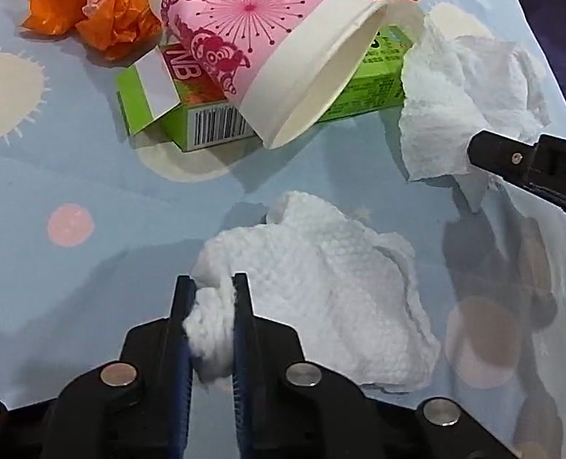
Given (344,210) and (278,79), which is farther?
(344,210)

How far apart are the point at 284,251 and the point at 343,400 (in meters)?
0.083

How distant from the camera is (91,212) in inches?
6.87

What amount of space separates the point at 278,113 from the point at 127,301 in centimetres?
9.1

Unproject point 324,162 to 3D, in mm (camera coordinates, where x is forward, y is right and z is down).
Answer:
(218, 20, -33)

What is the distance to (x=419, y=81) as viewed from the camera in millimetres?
218

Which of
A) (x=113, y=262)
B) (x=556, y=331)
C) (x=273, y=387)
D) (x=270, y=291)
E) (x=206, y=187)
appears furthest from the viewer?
(x=556, y=331)

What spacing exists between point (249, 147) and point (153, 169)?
0.047 metres

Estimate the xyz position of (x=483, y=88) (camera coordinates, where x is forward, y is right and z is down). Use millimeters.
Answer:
(246, 125, -81)

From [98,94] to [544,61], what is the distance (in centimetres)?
38.5

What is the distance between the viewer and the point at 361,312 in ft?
0.507

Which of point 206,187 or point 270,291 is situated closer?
point 270,291

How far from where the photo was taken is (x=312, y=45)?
147 mm

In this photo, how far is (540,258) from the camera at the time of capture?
0.233 meters

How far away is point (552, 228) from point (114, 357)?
0.254m

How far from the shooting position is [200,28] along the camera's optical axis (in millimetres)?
154

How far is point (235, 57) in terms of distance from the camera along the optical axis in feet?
0.500

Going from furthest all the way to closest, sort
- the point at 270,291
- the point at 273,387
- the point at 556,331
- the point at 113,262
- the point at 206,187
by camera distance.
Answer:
1. the point at 556,331
2. the point at 206,187
3. the point at 113,262
4. the point at 270,291
5. the point at 273,387

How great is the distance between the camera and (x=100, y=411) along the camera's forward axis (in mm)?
65

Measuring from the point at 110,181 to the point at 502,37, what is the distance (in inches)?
13.35

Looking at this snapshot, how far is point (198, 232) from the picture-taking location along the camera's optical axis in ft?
0.605

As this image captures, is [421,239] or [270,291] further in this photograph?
[421,239]

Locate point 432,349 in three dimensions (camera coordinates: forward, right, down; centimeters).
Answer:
(16.3, 5.8, 4.7)
